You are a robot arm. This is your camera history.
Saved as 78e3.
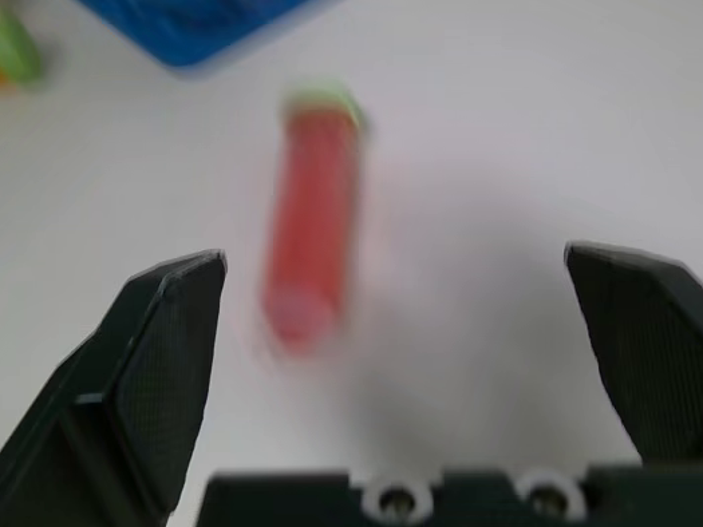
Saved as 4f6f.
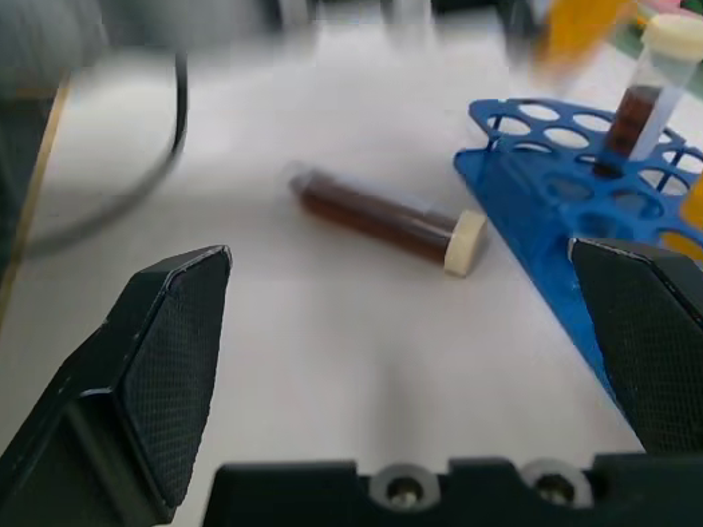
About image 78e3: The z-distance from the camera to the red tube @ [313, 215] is 0.193 meters.
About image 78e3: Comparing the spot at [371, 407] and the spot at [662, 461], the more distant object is the spot at [371, 407].
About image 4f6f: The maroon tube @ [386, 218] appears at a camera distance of 0.278 meters.
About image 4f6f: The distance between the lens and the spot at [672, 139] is 0.317 meters.
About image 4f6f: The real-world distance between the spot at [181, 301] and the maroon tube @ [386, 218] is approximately 0.206 meters.
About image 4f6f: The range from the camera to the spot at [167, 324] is 0.073 meters.
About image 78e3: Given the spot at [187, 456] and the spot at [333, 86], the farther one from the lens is the spot at [333, 86].
